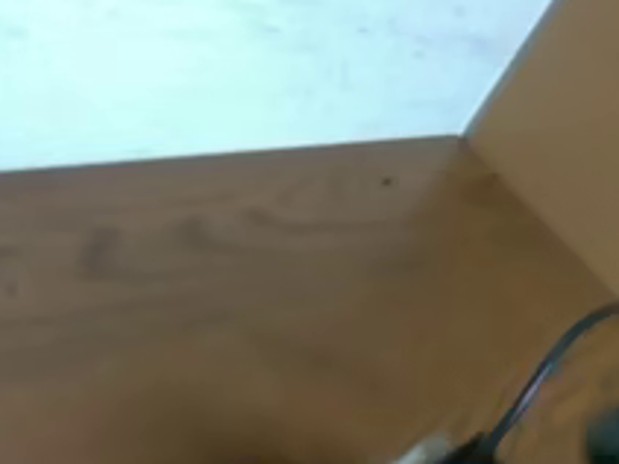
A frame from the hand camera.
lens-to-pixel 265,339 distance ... 69.1 cm
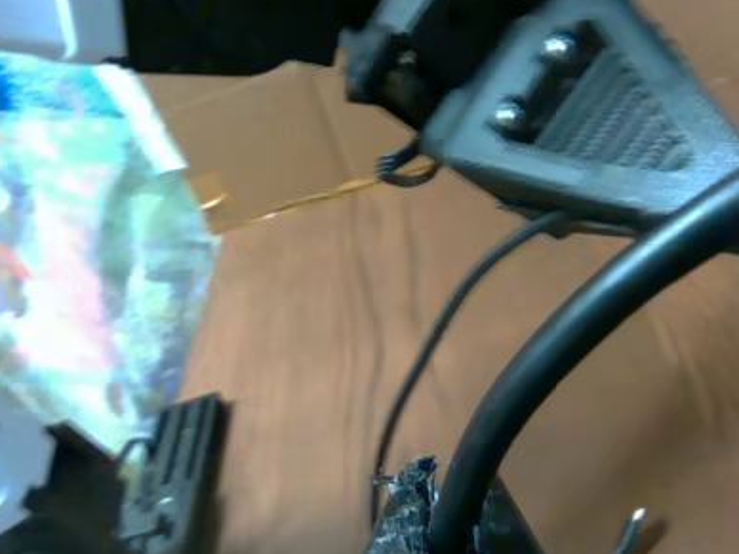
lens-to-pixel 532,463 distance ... 43.5 cm
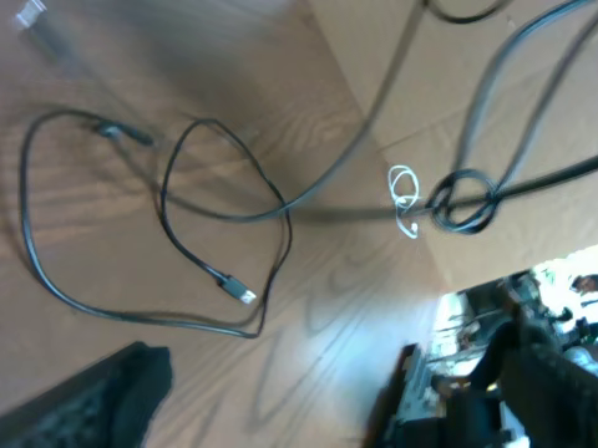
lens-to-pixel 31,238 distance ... 30.0 cm
